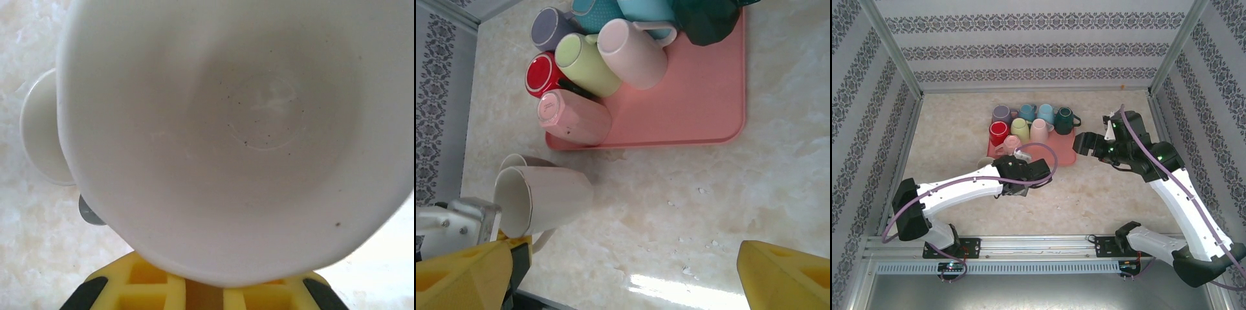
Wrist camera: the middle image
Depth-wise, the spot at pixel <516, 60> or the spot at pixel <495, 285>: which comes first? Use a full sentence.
Comparing the spot at pixel <516, 60> with the spot at pixel <495, 285>, the nearer to the camera is the spot at pixel <495, 285>.
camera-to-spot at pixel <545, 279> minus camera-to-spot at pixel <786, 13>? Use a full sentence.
Relative to the spot at pixel <786, 13>, the spot at pixel <545, 279> is further back by 16.4cm.
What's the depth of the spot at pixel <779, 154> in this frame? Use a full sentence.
From the look of it, the spot at pixel <779, 154> is 31.9cm from the camera.
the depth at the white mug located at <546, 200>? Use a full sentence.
Measured from the camera, the white mug located at <546, 200> is 29.3cm away.
